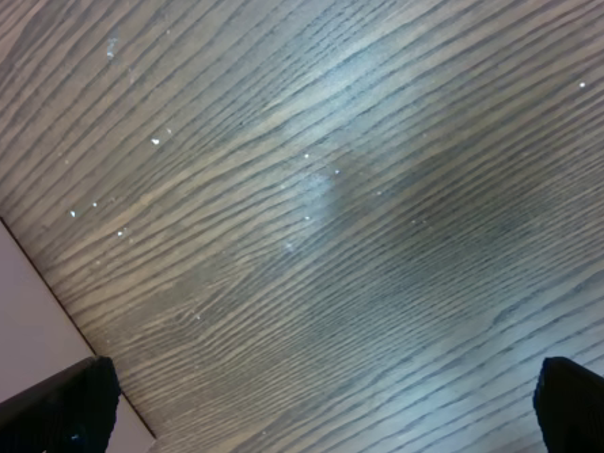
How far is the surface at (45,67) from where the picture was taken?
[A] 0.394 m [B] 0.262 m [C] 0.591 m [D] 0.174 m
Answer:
B
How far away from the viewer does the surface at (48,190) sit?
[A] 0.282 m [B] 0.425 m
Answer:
A
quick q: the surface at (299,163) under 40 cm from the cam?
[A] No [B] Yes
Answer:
B
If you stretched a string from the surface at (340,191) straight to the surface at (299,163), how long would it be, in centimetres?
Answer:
2.8 cm
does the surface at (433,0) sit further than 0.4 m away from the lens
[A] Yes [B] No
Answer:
B
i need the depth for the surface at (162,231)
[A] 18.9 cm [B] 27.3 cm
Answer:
B
